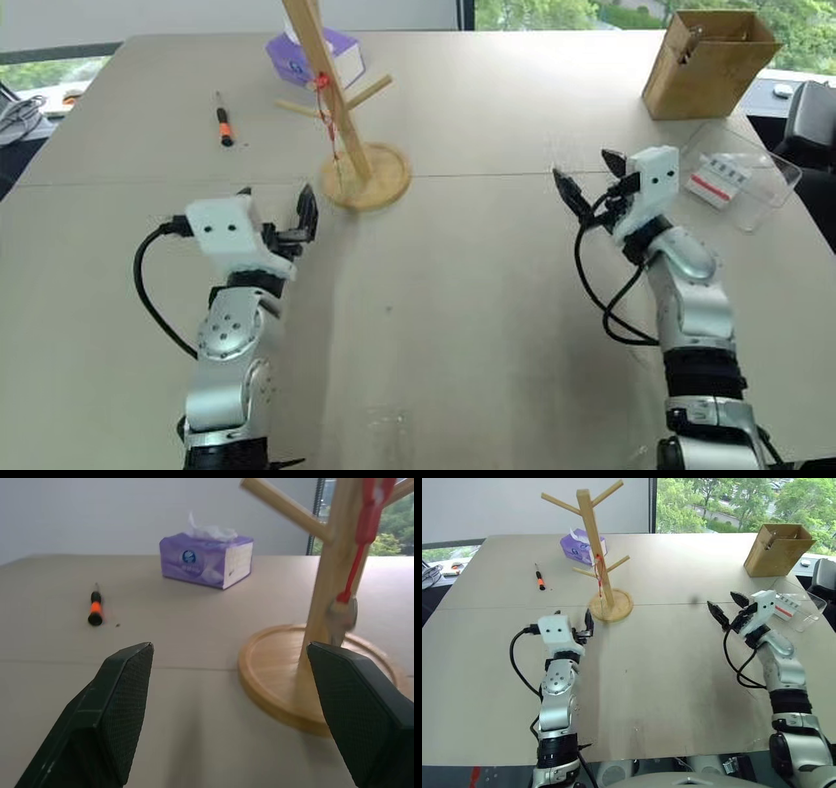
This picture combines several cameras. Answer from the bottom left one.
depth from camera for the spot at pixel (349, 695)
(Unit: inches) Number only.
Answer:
2.8
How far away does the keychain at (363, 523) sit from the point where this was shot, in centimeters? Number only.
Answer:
14.4
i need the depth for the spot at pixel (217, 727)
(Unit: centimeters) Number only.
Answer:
16.2
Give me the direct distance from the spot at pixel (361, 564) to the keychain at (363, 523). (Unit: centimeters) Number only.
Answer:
2.4
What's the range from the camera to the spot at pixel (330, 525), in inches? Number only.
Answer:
6.2
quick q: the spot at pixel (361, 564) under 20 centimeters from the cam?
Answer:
yes
